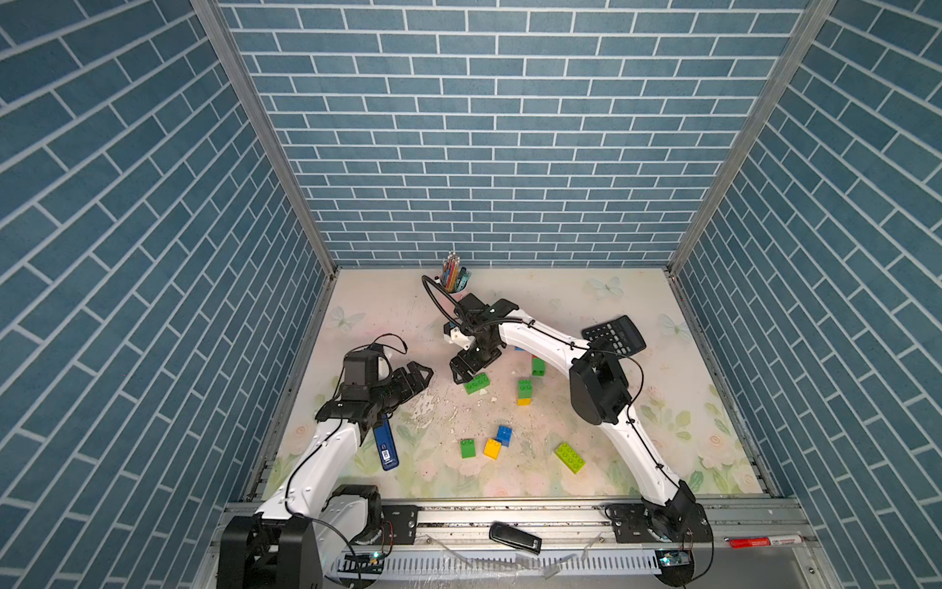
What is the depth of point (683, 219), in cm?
112.9
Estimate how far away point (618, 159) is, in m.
0.972
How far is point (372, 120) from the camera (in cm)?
88.8
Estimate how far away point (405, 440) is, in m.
0.867
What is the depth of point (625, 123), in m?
0.901
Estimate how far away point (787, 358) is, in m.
0.804
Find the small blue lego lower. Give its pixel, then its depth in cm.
(504, 434), 83.8 cm
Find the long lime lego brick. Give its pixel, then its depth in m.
(567, 453), 0.836 m
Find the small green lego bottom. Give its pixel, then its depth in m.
(467, 445), 0.838 m
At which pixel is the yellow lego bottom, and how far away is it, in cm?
(492, 448), 83.7 cm
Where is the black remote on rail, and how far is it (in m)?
(505, 533), 0.713 m
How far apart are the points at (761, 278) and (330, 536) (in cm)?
103.7
